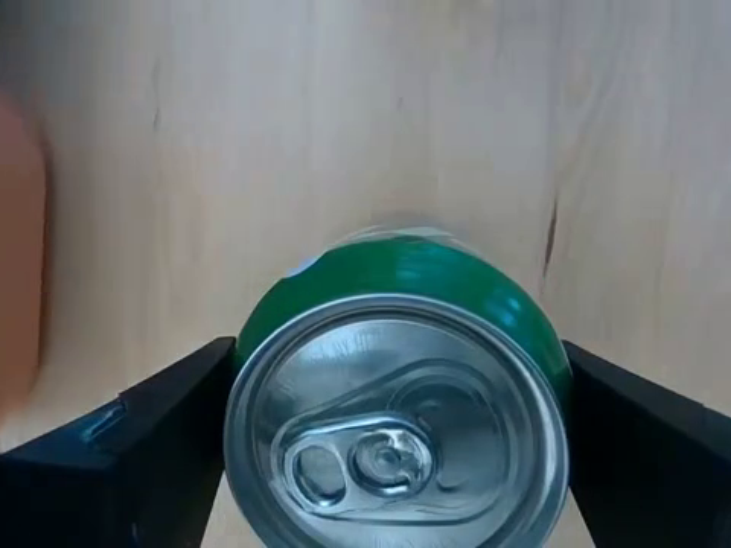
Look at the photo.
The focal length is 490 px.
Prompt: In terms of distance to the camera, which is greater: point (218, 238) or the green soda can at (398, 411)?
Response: Point (218, 238)

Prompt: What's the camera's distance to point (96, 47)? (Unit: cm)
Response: 20.0 cm

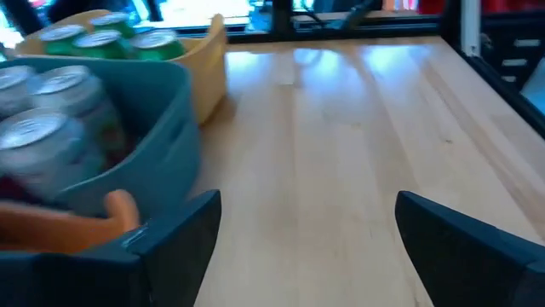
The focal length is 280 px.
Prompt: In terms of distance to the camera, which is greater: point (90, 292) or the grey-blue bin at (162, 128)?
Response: The grey-blue bin at (162, 128)

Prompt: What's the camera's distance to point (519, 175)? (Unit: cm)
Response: 31.7 cm

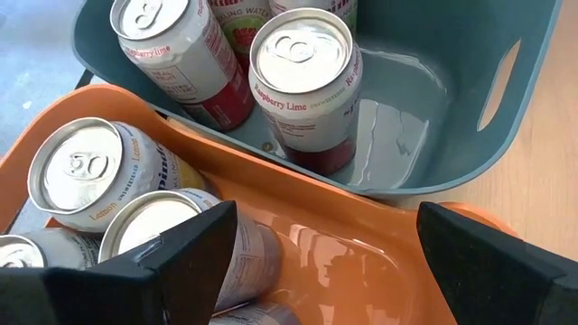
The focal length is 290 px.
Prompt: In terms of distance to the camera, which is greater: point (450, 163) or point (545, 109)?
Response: Point (545, 109)

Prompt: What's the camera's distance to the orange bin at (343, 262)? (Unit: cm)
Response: 22.9 cm

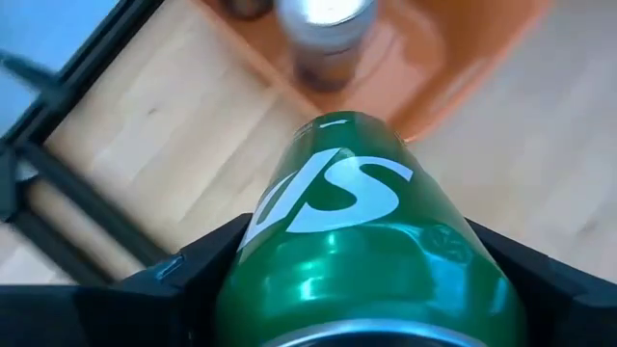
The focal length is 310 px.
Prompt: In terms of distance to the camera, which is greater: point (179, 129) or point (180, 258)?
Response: Point (179, 129)

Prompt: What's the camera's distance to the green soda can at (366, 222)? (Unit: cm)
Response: 6.2 cm

